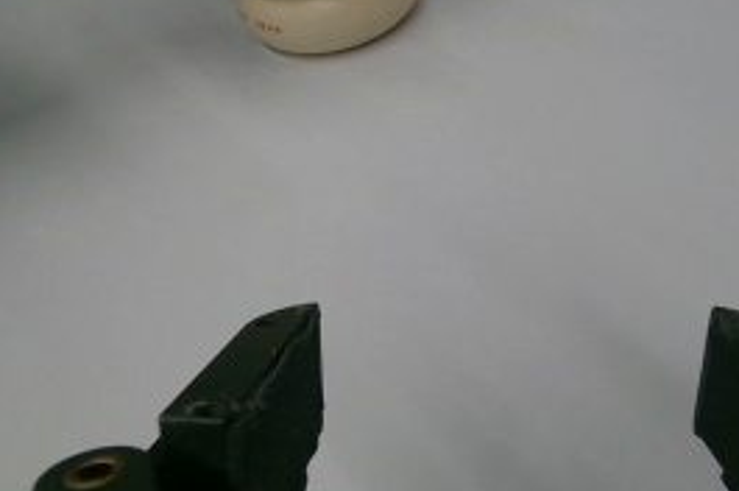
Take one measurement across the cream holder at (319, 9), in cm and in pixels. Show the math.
True span ≈ 8.9 cm
Edges: (238, 8), (408, 8)
Span in pixels = 408 − 238 = 170 px
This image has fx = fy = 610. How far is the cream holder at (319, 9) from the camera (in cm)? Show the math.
Depth = focal length × true span ÷ span in pixels = 610 × 8.9 ÷ 170 = 31.9 cm
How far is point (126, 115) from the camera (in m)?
0.318
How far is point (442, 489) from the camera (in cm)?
18.1
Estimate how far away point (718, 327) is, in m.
0.095
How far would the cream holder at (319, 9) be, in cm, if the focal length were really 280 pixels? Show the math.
Depth = focal length × true span ÷ span in pixels = 280 × 8.9 ÷ 170 = 14.7 cm
